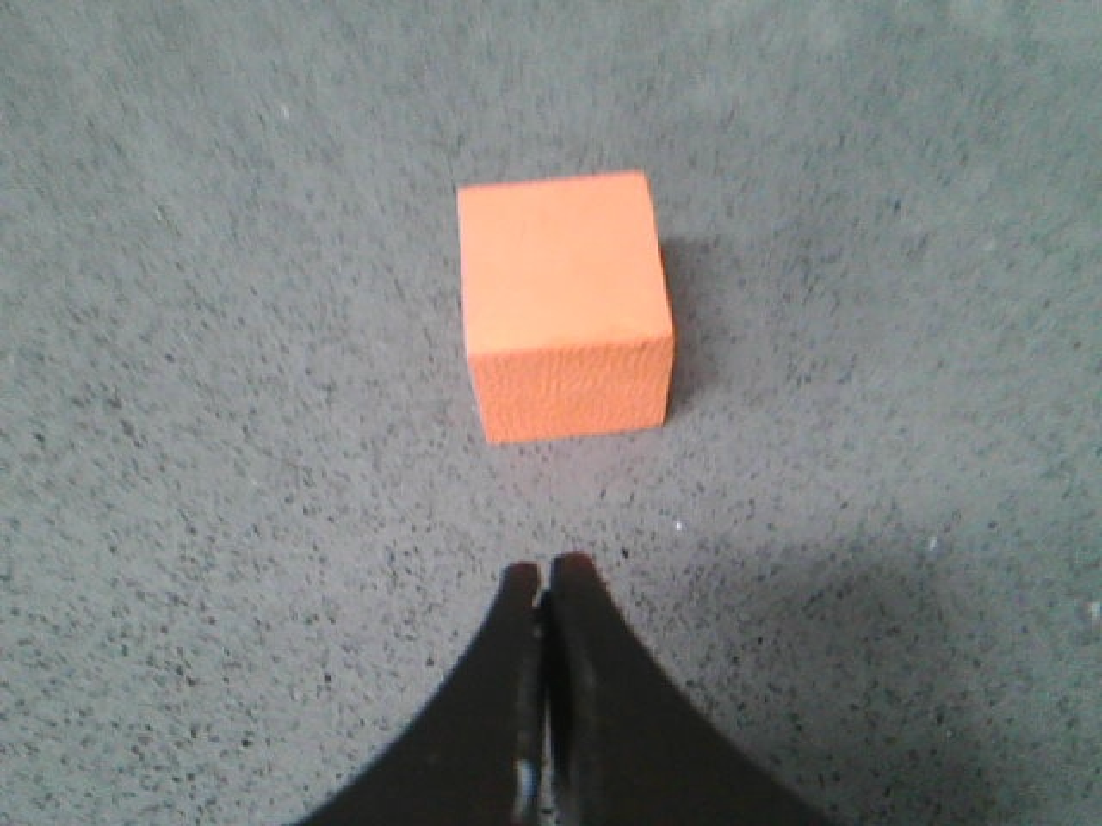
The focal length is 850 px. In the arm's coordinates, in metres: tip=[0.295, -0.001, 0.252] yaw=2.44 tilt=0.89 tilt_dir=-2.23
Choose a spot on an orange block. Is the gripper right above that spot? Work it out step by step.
Orange block: at (563, 305)
Going straight down, the gripper lands at: (595, 764)
Gap right in the image ≈ -0.003 m
Gap up in the image ≈ 0.113 m
Image right, in the arm's axes = (cos(yaw), sin(yaw)) = (cos(2.44), sin(2.44)) = (-0.764, 0.645)
Image up, in the arm's axes = (-sin(yaw), cos(yaw)) = (-0.645, -0.764)
Move = gap right × image right + gap up × image up = -0.003 × (-0.764, 0.645) + 0.113 × (-0.645, -0.764) = (-0.071, -0.088) m
Goal = tip + move = (0.295, -0.001) + (-0.071, -0.088) = (0.224, -0.089) m
Distance to move = √((-0.071)² + (-0.088)²) = 0.113 m
Lined up (within 0.02 m)? 0.113 ≥ 0.02, so no
